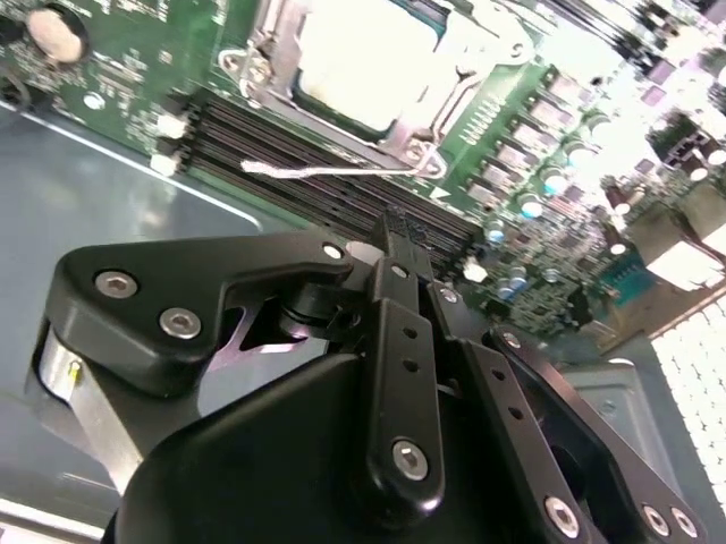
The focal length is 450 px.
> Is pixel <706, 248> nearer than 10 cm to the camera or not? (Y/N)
N.
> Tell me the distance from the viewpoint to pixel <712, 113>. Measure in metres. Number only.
0.165
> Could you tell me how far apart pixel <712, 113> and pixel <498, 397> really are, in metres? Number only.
0.156
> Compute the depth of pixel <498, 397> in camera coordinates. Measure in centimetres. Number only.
8.4
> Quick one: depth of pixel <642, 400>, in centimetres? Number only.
18.4
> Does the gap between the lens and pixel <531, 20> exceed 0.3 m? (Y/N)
N.
